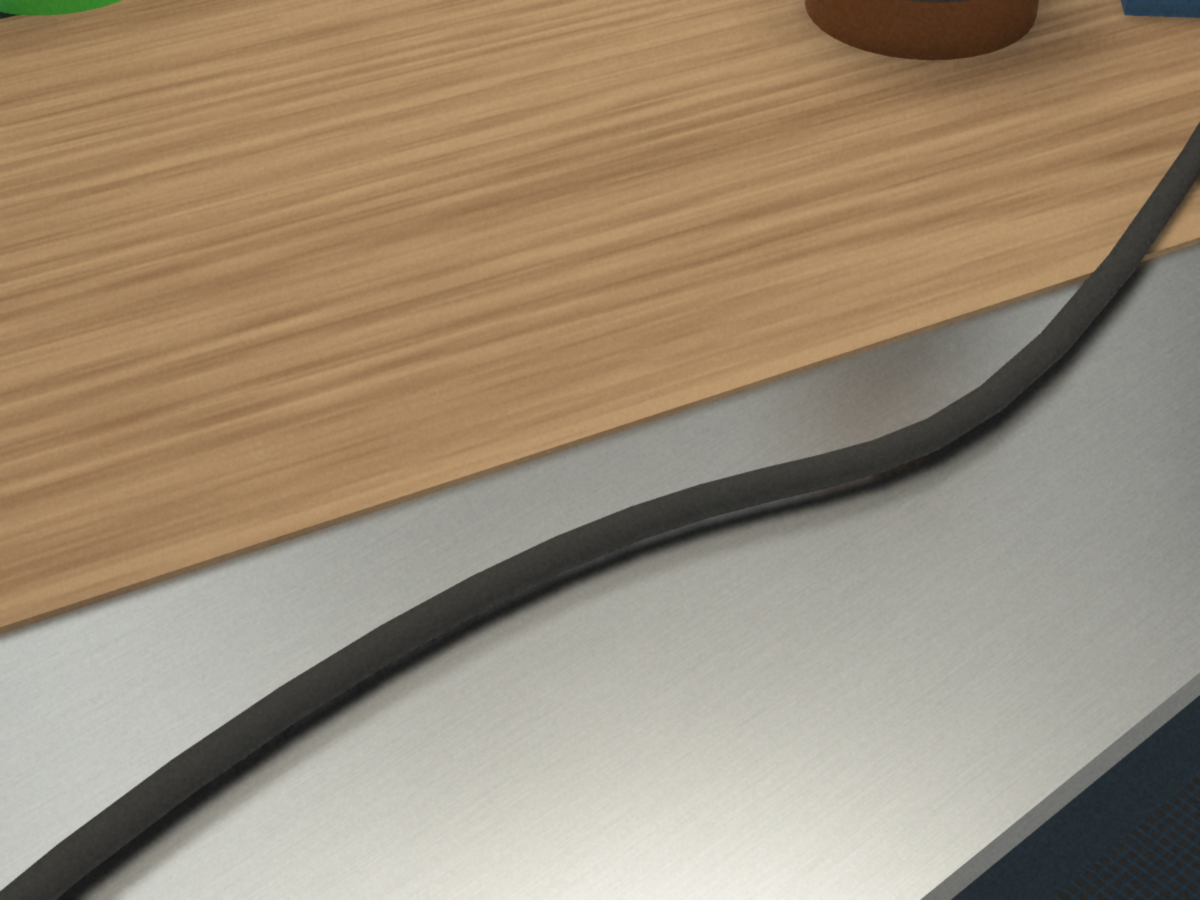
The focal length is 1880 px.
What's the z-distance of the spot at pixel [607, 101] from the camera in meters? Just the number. 0.434
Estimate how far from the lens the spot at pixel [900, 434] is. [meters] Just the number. 0.330
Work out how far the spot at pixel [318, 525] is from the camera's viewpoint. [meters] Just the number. 0.323
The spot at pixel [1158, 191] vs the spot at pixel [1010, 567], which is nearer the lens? spot at pixel [1010, 567]
